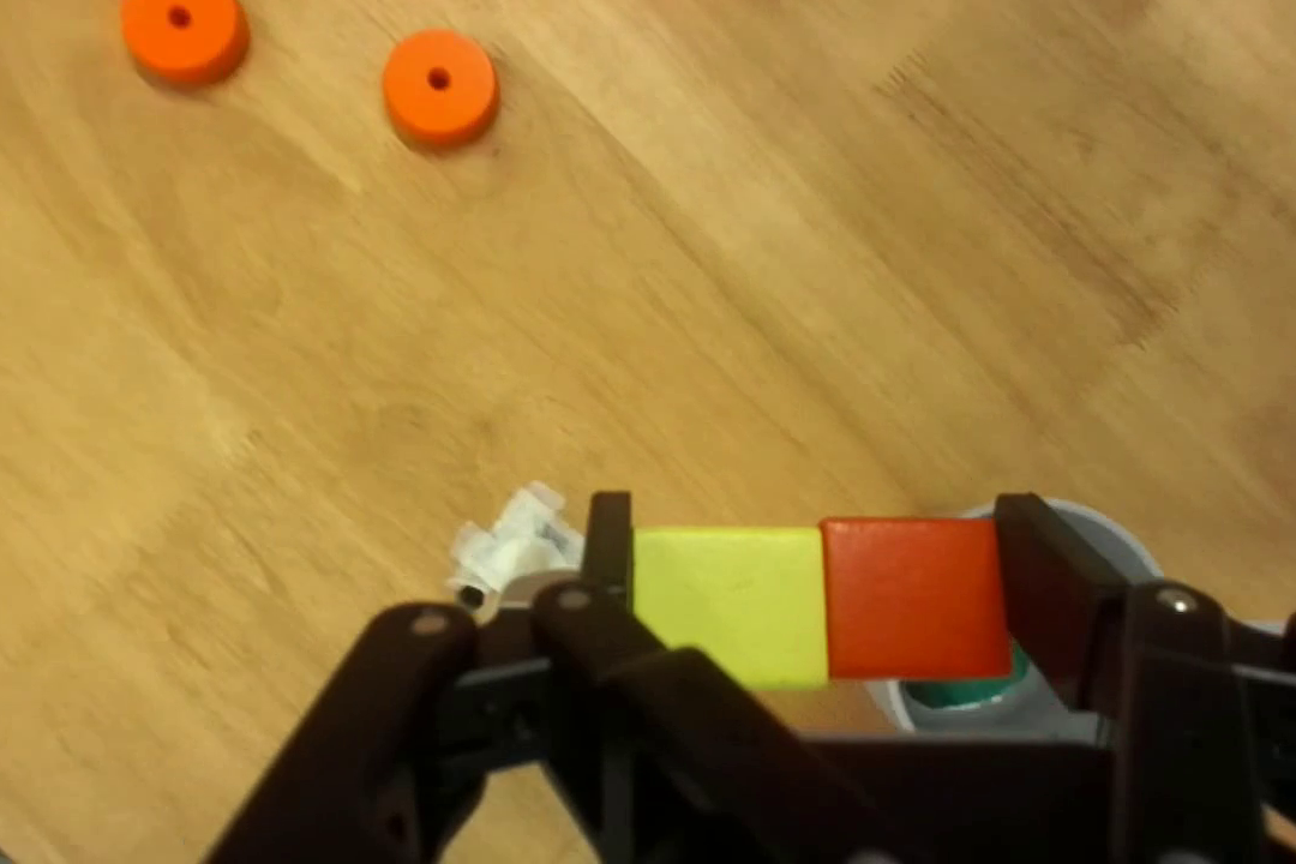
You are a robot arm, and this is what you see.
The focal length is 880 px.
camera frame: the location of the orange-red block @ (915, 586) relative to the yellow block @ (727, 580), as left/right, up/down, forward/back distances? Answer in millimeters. right by 35; down by 1; forward by 2
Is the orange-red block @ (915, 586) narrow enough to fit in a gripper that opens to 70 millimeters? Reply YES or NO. YES
